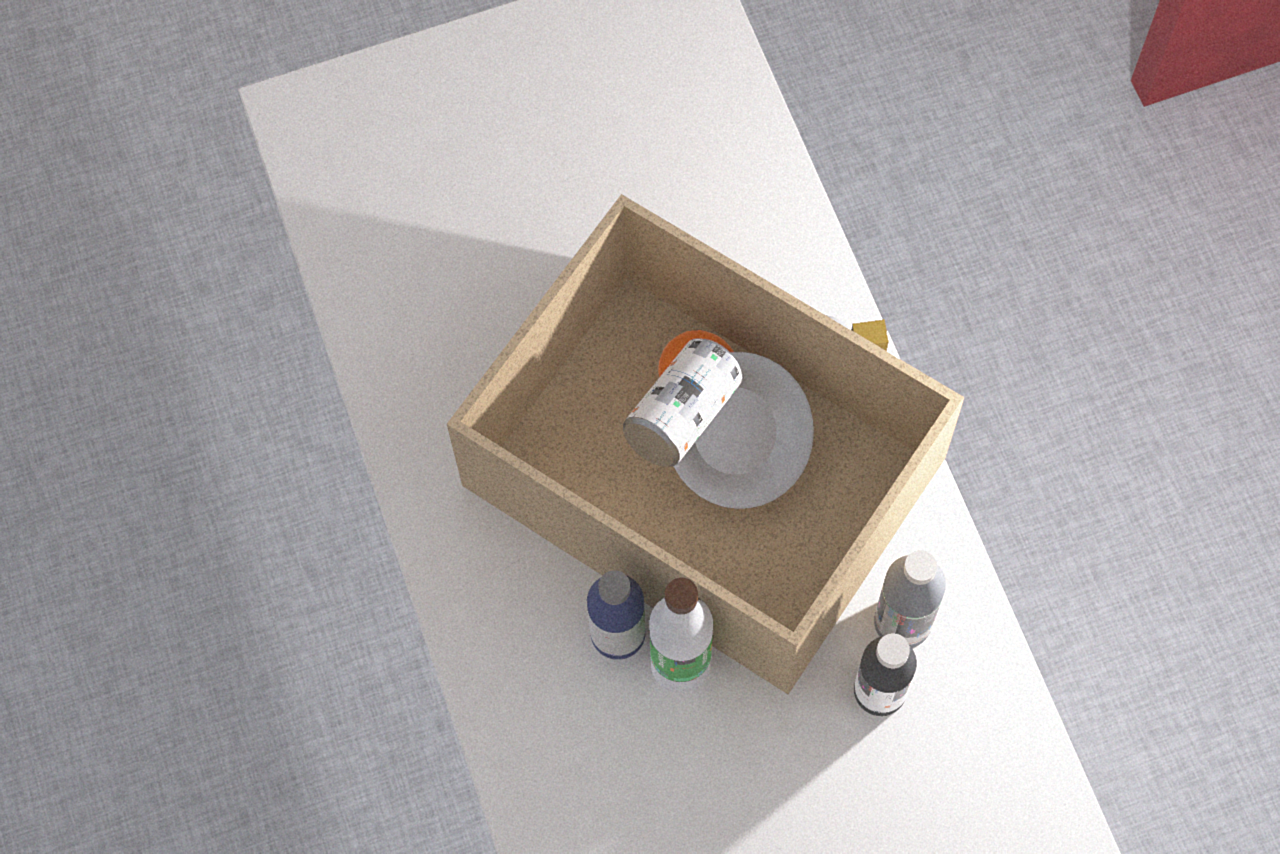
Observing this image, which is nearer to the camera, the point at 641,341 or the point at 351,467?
the point at 641,341

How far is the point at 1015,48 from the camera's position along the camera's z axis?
338.0 cm

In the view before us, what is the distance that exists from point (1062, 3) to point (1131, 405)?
669mm

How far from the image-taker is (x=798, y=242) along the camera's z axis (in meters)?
2.403

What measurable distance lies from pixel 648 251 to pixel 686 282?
0.167ft

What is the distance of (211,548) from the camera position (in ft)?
10.160

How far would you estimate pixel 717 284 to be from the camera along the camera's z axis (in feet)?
7.396

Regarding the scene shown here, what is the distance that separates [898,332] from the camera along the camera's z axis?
3205 mm

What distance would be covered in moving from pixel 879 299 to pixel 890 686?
120.1 cm

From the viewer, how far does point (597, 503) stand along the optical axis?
229.1 centimetres

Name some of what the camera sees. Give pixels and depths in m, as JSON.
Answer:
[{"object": "bottle", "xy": [910, 597], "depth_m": 2.104}]

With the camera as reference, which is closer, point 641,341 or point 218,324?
point 641,341

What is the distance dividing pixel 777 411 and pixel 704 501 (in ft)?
0.392

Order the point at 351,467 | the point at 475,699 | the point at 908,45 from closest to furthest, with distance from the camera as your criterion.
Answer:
the point at 475,699 → the point at 351,467 → the point at 908,45

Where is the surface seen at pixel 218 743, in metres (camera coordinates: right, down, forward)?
(-0.567, 0.425, 2.992)

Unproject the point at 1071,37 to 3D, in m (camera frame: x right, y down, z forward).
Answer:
(0.656, -0.592, 3.385)

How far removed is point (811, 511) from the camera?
89.92 inches

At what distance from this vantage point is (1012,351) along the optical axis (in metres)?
3.191
